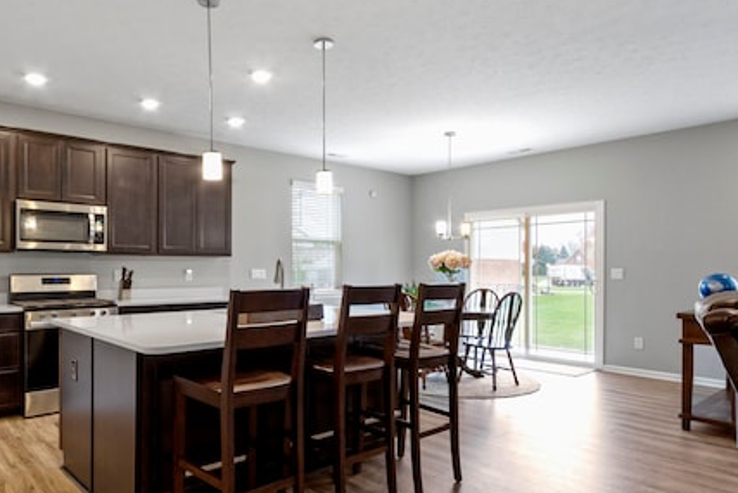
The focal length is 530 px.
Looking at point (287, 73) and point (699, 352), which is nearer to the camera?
point (287, 73)

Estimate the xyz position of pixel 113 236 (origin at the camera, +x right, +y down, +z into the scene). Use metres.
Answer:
(-2.45, -0.10, 4.79)

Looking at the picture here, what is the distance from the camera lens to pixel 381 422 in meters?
3.13

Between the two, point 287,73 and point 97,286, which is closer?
point 287,73

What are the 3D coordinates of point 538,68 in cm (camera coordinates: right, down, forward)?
(122, -131, 409)

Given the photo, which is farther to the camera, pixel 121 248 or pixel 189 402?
pixel 121 248

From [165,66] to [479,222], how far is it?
16.6 feet

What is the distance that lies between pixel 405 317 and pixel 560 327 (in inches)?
162

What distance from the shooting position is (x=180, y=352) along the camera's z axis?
221cm

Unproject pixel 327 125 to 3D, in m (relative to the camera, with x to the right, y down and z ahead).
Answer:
(-0.45, -1.24, 5.46)

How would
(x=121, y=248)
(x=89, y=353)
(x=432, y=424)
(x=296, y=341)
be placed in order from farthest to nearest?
1. (x=121, y=248)
2. (x=432, y=424)
3. (x=89, y=353)
4. (x=296, y=341)

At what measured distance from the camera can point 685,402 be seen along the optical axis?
4.20 meters

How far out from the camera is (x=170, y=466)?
7.66ft

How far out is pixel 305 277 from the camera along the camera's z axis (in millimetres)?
6893

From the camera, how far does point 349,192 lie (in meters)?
7.58

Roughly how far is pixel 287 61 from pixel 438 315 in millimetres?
2164

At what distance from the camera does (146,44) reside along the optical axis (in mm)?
3372

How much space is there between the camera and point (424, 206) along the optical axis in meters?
8.35

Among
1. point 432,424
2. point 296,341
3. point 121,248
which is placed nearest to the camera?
point 296,341

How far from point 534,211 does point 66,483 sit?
604cm

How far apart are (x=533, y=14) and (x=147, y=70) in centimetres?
266

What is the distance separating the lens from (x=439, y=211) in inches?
320

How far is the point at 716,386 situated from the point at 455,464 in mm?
4091
